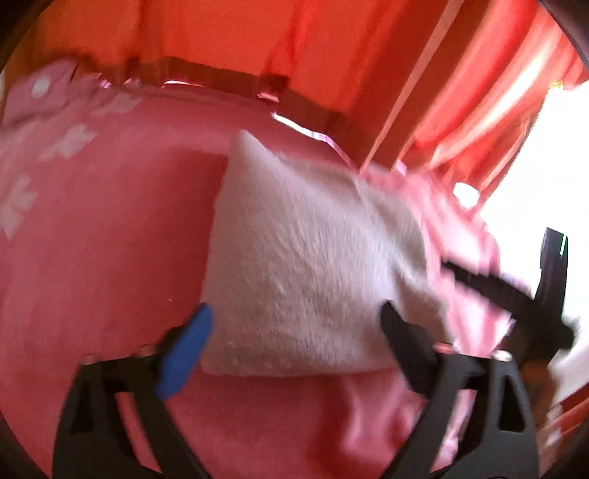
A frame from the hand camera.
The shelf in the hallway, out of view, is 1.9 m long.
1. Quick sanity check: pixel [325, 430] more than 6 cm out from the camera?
yes
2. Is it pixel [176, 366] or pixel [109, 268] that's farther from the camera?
pixel [109, 268]
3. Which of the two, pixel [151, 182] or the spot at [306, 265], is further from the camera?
pixel [151, 182]
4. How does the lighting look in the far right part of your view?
Very bright and overexposed
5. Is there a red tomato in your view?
No, there is no red tomato in view.
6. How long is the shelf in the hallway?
The hallway shelf is 1.9 m long.
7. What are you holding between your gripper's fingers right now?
Nothing; they are open
